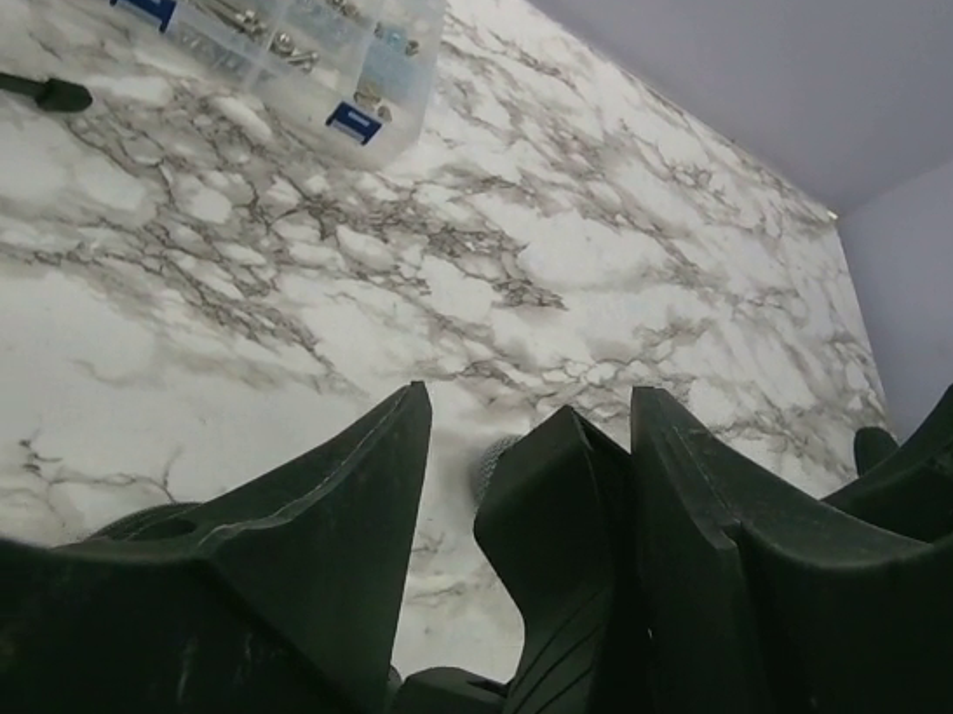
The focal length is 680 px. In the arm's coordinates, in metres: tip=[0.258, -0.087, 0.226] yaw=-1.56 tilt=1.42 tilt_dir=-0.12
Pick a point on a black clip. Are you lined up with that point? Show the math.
Black clip: pixel (567, 538)
Going straight down, the gripper lands at: (214, 548)
Error right in the image ≈ 0.004 m
Error up in the image ≈ -0.029 m
Image right, in the arm's axes = (cos(yaw), sin(yaw)) = (cos(-1.56), sin(-1.56)) = (0.011, -1.000)
Image up, in the arm's axes = (-sin(yaw), cos(yaw)) = (1.000, 0.011)
Move = error right * image right + error up * image up = 0.004 * (0.011, -1.000) + (-0.029) * (1.000, 0.011) = (-0.029, -0.004) m
Target = tip + move = (0.258, -0.087) + (-0.029, -0.004) = (0.229, -0.091) m
Distance to move = sqrt((-0.029)^2 + (-0.004)^2) = 0.029 m
Lined up (within 0.02 m)? 0.029 >= 0.02, so no
